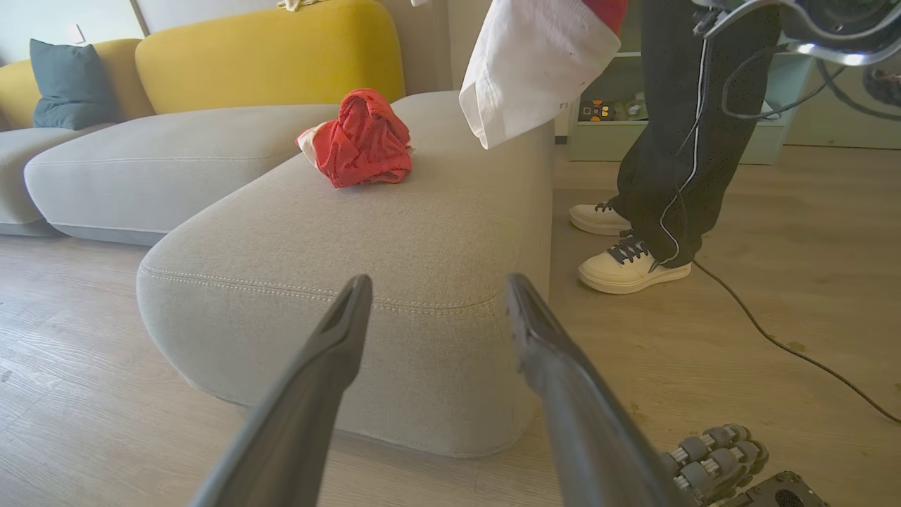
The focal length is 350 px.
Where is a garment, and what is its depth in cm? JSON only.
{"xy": [355, 146], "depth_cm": 47.3}
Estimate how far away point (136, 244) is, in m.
1.126
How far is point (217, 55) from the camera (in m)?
1.288
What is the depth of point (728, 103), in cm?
54.3
